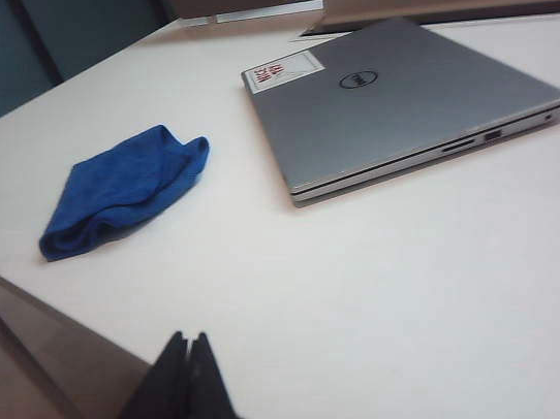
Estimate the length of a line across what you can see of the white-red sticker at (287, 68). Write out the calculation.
Real size ≈ 9.0 cm
Endpoints: (249, 82), (316, 58)
Apparent size = sqrt((316 - 249)^2 + (82 - 58)^2) = 71 px
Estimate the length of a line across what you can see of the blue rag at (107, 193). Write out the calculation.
Real size ≈ 17.7 cm
Endpoints: (48, 225), (207, 142)
Apparent size = sqrt((207 - 48)^2 + (225 - 142)^2) = 179 px
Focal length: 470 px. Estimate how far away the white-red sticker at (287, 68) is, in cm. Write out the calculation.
Distance = focal length * real size / apparent size = 470 * 9.0 / 71 = 59.6 cm
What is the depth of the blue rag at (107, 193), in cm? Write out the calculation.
Distance = focal length * real size / apparent size = 470 * 17.7 / 179 = 46.5 cm
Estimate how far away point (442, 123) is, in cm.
37.9
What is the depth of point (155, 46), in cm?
103.6
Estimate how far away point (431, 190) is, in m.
0.344
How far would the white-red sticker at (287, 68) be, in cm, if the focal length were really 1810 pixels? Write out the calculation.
Distance = focal length * real size / apparent size = 1810 * 9.0 / 71 = 229.4 cm
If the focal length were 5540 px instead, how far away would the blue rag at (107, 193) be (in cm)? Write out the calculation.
Distance = focal length * real size / apparent size = 5540 * 17.7 / 179 = 547.8 cm
